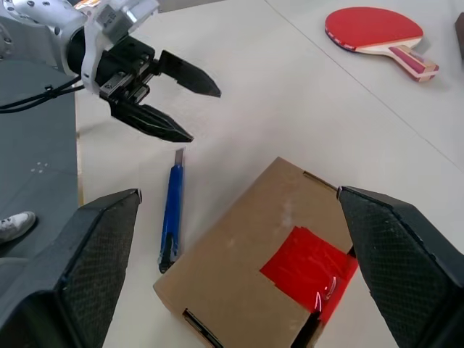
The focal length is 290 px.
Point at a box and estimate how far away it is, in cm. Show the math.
Position in the image: (274, 257)
Edge pixels: (220, 218), (326, 321)
Span in pixels = √((326 - 220)² + (321 - 218)²) = 148 px
Actual span ≈ 9.4 cm
Distance = focal length · actual span / span in pixels = 290 · 9.4 / 148 = 18.4 cm
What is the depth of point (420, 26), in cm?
50.2
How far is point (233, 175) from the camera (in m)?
0.309
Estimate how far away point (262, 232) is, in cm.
20.2
